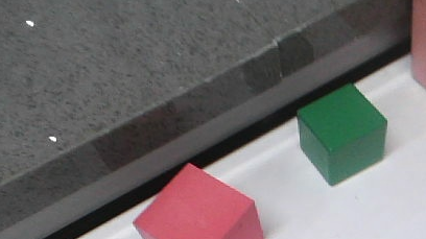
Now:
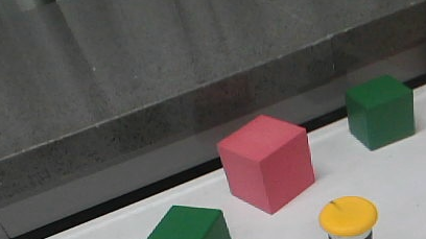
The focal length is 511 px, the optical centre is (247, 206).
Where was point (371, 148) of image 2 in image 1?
[331, 183]
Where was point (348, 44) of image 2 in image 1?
[298, 41]
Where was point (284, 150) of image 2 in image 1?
[227, 237]
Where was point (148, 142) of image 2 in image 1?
[32, 208]
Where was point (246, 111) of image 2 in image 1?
[165, 143]
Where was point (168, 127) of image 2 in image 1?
[58, 186]
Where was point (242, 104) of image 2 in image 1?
[159, 138]
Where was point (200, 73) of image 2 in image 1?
[92, 99]
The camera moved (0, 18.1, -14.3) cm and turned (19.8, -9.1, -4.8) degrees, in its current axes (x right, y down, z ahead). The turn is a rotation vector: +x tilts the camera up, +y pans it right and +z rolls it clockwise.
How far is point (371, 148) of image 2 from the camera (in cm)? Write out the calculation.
In image 1: (331, 183)
Lens distortion: small
Corrected for the turn = (331, 183) rotated by (-19.8, 9.1, 4.8) degrees = (418, 379)
Shift in y = 379 - 148 = 231 px
Pixels from centre = 379 - 206 = 173 px
Depth = (focal length * move down - pixels from centre * move ahead) / shift = (511 * 18.1 - 173 * (-14.3)) / 231 = (9249.1 - (-2473.9)) / 231 = 11723 / 231 = 50.7 cm
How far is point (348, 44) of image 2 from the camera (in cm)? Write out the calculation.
In image 1: (298, 41)
Lens distortion: small
Corrected for the turn = (298, 41) rotated by (-19.8, 9.1, 4.8) degrees = (384, 229)
Shift in y = 229 - 44 = 185 px
Pixels from centre = 229 - 206 = 23 px
Depth = (focal length * move down - pixels from centre * move ahead) / shift = (511 * 18.1 - 23 * (-14.3)) / 185 = (9249.1 - (-328.9)) / 185 = 9578 / 185 = 51.8 cm
